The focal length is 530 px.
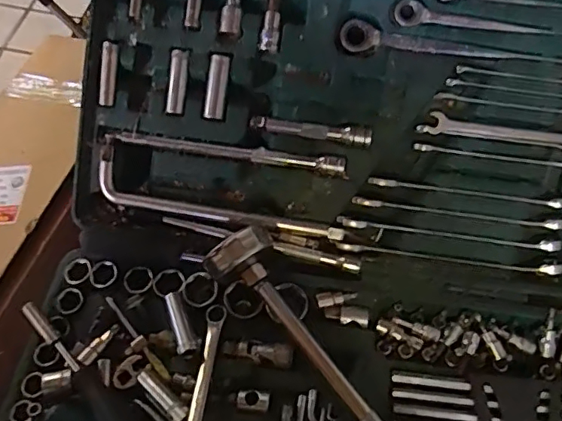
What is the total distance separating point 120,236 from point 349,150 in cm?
25.6

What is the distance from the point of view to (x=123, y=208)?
1.889 feet

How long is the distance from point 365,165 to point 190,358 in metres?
0.258

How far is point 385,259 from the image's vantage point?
0.555m

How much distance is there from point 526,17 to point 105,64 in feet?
1.401

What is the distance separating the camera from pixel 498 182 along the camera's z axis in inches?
21.94

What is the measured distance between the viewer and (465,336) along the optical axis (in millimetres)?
523

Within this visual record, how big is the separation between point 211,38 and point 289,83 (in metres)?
0.092

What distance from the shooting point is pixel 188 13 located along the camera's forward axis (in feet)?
1.775

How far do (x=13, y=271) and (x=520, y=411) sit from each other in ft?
2.488

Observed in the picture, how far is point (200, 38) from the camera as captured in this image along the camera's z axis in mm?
547

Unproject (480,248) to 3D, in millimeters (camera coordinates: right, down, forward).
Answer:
(209, 40, 559)

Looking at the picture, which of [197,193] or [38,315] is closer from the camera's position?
[38,315]

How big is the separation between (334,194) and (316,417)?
219 millimetres

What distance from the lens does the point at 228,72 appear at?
548mm

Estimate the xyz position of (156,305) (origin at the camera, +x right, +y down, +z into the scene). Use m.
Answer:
(-0.123, 0.093, 0.527)

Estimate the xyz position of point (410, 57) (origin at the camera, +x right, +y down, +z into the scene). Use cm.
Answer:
(13.1, -15.5, 54.1)

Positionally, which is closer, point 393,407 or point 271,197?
point 393,407

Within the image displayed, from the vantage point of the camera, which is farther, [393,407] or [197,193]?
[197,193]

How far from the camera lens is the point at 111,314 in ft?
1.706

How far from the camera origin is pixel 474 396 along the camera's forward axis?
0.488 m
